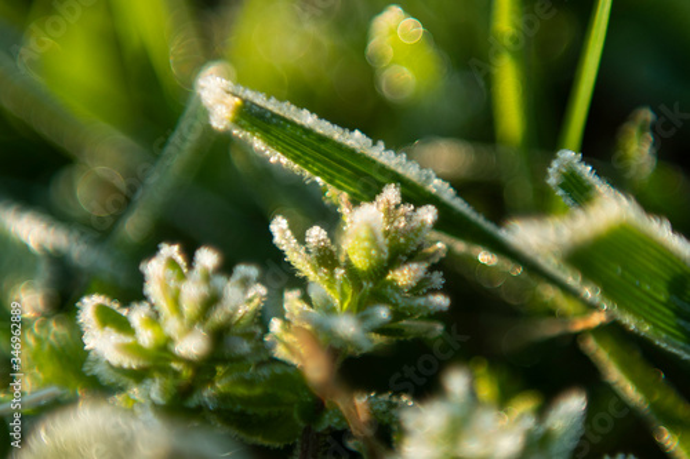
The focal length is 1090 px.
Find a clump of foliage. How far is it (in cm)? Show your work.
Position in the image: (363, 277)
Edge pixels: (271, 338), (435, 219)
Size in pixels = √((435 − 271)² + (338 − 219)²) = 203 px
True size ≈ 1.7 cm
Depth = focal length × true size ÷ size in pixels = 1090 × 1.7 ÷ 203 = 9.1 cm
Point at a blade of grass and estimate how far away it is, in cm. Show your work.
Position in the image: (355, 166)
Edge pixels: (198, 86), (598, 303)
Size in pixels = √((598 − 198)² + (303 − 86)²) = 455 px
True size ≈ 4.2 cm
Depth = focal length × true size ÷ size in pixels = 1090 × 4.2 ÷ 455 = 10.1 cm
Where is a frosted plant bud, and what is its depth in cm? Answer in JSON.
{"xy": [166, 286], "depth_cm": 9.2}
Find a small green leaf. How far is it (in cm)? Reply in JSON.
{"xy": [258, 388], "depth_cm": 9.6}
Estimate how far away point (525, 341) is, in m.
0.130
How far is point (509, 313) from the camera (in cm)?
13.6
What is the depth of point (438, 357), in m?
0.127
